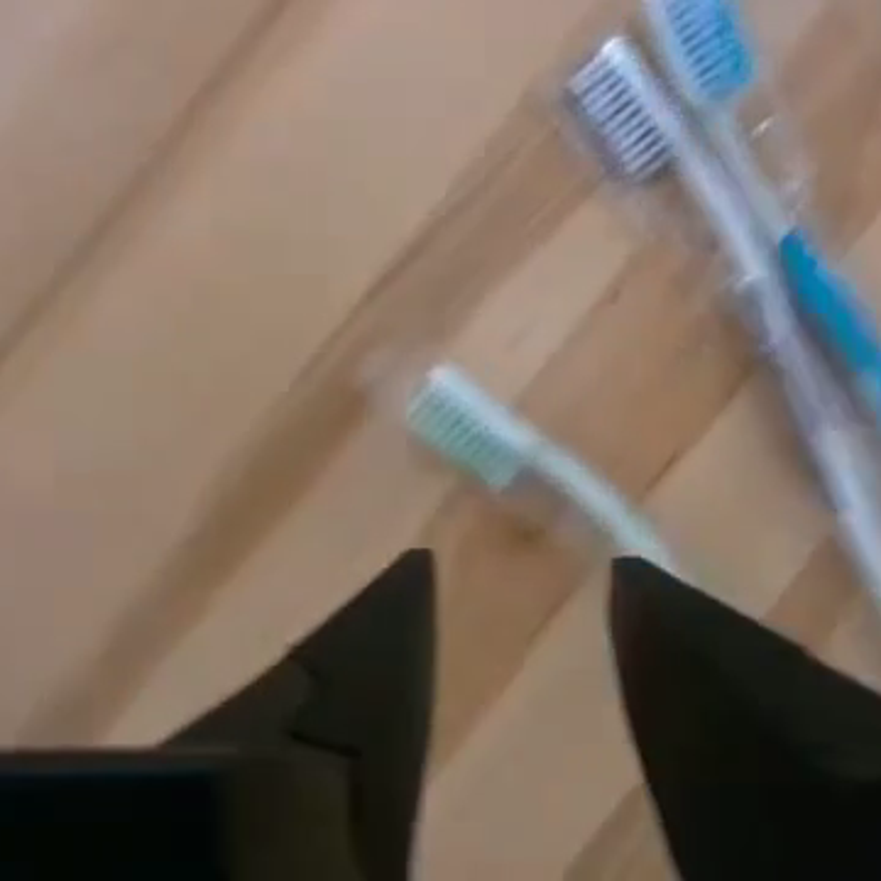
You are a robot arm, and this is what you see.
Q: Estimate the camera's range to the loose green toothbrush at column 483, row 446. No need to be exact.
A: About 22 cm.
Q: am I lined up on the loose green toothbrush at column 483, row 446 to within 2.9 cm
A: Yes.
